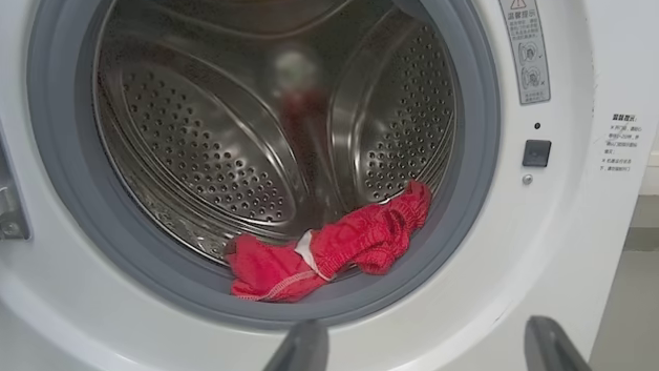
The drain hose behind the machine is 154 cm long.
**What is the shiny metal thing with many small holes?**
A washing machine drum

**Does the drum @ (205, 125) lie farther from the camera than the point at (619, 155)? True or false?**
true

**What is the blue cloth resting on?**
The cloth is red, resting on the grey seal.

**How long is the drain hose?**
The drain hose is 154 cm long.

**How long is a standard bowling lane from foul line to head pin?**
It is 60 feet, or about 18.3 metres, long.

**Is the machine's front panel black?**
No, the front panel is white.

